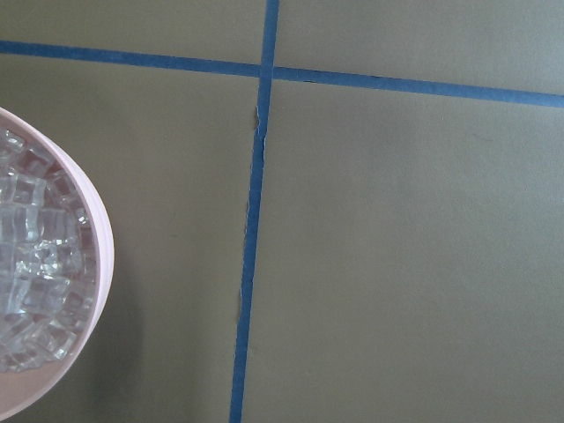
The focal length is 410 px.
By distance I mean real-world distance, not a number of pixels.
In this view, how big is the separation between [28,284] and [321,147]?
233 mm

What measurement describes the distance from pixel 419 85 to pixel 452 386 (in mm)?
254

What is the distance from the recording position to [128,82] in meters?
0.33

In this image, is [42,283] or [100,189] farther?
[100,189]

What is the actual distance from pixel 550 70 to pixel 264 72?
239mm

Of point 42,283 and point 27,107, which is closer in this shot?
point 42,283

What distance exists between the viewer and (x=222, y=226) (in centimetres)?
33.4

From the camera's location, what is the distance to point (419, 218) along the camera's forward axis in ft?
1.11

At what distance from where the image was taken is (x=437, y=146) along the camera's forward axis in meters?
0.34

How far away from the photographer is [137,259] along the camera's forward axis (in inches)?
13.08

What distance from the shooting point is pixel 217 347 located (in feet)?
1.11

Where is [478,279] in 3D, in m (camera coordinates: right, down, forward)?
(0.164, 0.059, 0.344)

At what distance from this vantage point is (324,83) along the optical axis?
1.093 feet

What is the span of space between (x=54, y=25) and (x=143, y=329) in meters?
0.26

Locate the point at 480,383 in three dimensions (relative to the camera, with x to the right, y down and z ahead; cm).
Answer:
(16.8, 14.8, 34.7)

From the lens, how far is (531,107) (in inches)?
13.38

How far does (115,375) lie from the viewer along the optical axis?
1.099 ft

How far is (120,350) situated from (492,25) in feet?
1.33

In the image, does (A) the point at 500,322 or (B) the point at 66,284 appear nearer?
(B) the point at 66,284

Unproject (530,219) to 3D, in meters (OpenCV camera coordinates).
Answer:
(0.209, 0.008, 0.343)

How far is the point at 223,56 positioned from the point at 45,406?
1.056 ft
